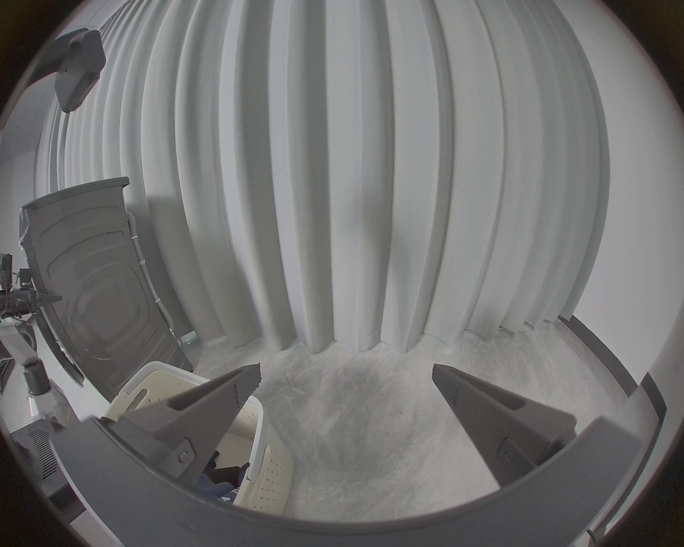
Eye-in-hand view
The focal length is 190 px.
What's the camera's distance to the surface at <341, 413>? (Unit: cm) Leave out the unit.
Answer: 54.4
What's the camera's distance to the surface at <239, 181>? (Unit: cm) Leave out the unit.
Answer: 47.5
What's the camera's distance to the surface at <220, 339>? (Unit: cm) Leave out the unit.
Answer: 84.7
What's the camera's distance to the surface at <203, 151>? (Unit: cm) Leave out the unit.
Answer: 47.6
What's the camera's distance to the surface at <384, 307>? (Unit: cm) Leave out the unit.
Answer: 74.5
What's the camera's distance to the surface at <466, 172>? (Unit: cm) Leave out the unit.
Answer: 50.8
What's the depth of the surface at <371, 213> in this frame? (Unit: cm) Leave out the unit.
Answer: 54.3
